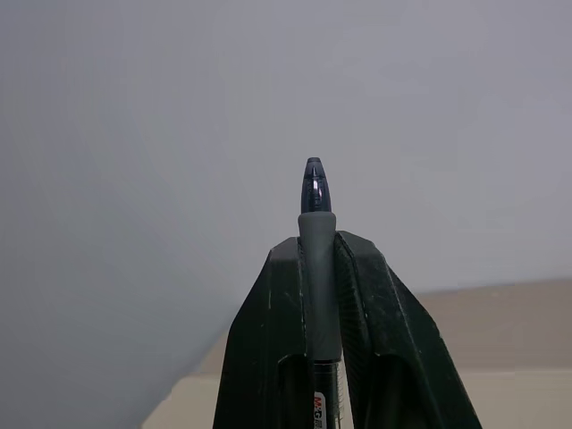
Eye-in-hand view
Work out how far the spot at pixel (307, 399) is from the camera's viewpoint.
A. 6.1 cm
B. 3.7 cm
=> A. 6.1 cm
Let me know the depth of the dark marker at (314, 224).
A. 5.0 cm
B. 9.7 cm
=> B. 9.7 cm
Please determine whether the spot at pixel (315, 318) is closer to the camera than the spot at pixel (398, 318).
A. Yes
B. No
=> B. No
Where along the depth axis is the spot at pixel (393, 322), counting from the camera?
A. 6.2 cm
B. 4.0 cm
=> A. 6.2 cm
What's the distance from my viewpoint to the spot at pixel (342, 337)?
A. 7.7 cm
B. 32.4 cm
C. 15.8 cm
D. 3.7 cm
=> A. 7.7 cm
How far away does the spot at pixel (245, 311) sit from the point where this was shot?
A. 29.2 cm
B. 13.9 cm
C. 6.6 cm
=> C. 6.6 cm
